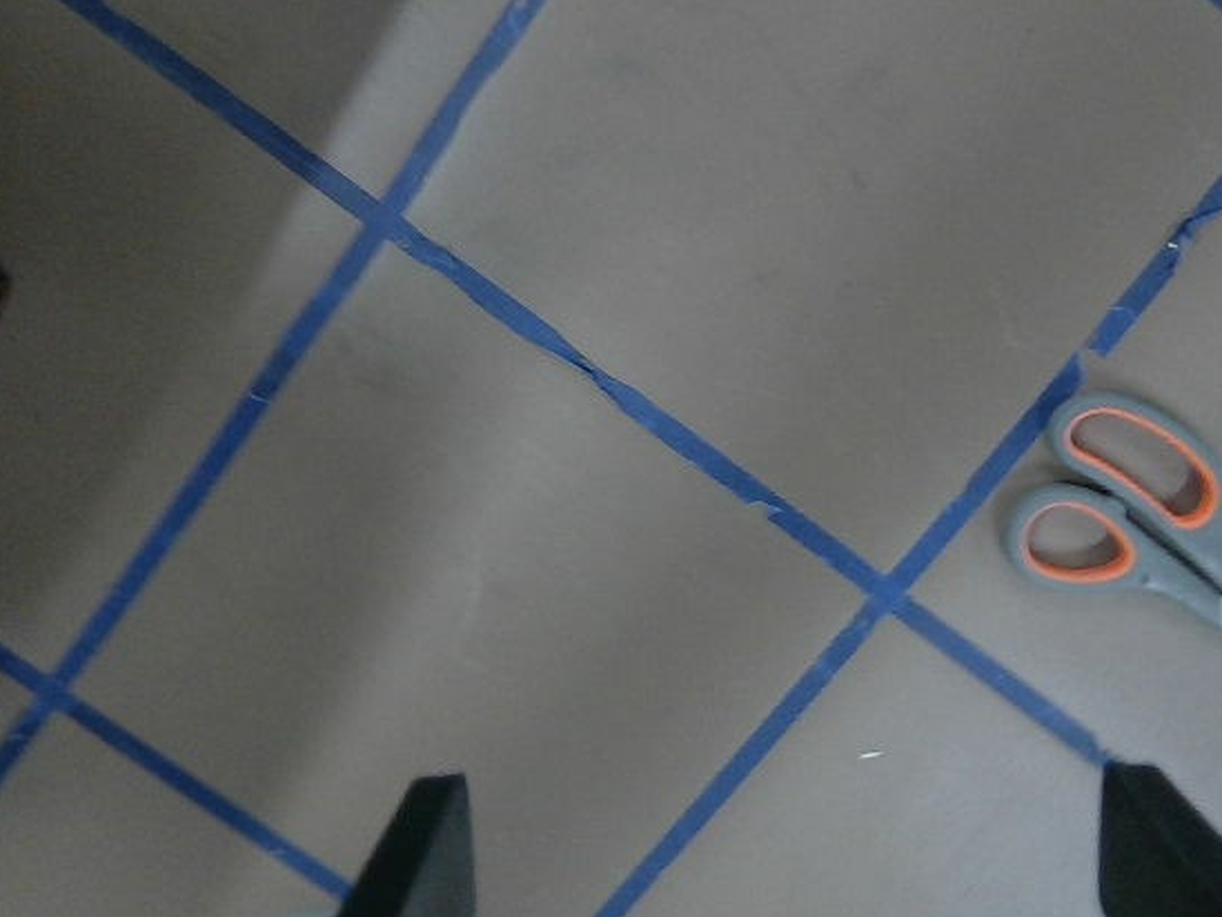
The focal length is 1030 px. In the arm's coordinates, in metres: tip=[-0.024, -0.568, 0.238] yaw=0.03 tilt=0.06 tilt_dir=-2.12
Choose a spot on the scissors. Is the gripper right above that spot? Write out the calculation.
Scissors: at (1165, 544)
Going straight down, the gripper lands at: (756, 483)
Offset right in the picture ≈ 0.156 m
Offset up in the picture ≈ -0.025 m
Picture right, in the arm's axes = (cos(yaw), sin(yaw)) = (cos(0.03), sin(0.03)) = (1.000, 0.030)
Picture up, in the arm's axes = (-sin(yaw), cos(yaw)) = (-0.030, 1.000)
Move = offset right × picture right + offset up × picture up = 0.156 × (1.000, 0.030) + (-0.025) × (-0.030, 1.000) = (0.157, -0.020) m
Target = tip + move = (-0.024, -0.568) + (0.157, -0.020) = (0.133, -0.588) m
Length of the move = √(0.157² + (-0.020)²) = 0.158 m
Lined up (within 0.02 m)? 0.158 ≥ 0.02, so no
